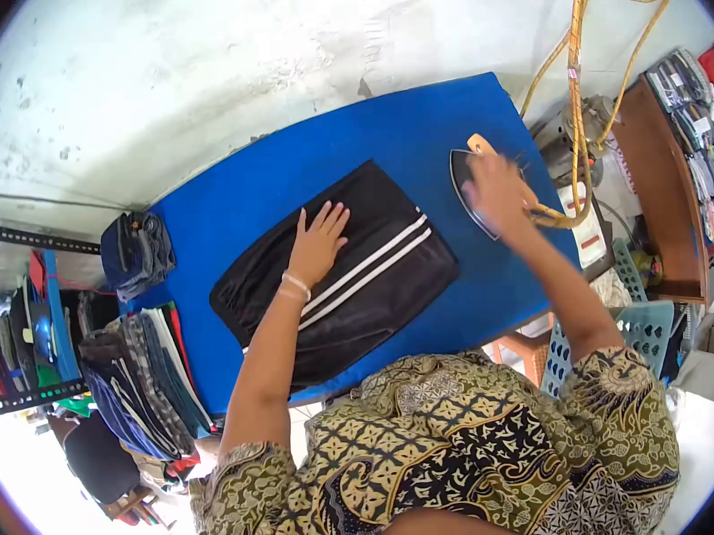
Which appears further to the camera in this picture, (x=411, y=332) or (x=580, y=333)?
(x=411, y=332)

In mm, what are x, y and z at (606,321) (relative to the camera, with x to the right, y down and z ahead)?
(315, 74, 234)

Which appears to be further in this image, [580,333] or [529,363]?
[529,363]

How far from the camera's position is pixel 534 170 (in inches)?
19.03

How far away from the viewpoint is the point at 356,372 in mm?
541

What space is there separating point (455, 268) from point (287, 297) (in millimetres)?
325

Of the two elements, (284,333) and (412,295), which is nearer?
(284,333)

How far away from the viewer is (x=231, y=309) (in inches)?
20.52

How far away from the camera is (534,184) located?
486 millimetres

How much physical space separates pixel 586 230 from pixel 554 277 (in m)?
0.415

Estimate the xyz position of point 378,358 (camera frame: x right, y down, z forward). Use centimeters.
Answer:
(4.3, 18.4, 53.1)

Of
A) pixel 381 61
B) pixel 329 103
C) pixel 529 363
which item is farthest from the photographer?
pixel 529 363

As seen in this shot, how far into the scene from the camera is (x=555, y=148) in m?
0.898

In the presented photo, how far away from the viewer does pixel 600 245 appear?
1.712 ft

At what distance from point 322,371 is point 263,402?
23.3 cm

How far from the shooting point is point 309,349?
1.684 ft

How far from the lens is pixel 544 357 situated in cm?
77.4

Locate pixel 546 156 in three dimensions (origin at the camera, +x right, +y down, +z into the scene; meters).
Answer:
(0.841, -0.485, 0.927)

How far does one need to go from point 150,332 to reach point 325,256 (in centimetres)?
45.8

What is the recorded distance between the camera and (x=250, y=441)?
0.225 meters

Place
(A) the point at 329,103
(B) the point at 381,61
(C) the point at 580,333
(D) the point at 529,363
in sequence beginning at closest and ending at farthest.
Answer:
1. (C) the point at 580,333
2. (B) the point at 381,61
3. (A) the point at 329,103
4. (D) the point at 529,363

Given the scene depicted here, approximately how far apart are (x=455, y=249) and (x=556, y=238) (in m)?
0.229

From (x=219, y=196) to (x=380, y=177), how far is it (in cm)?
36.7
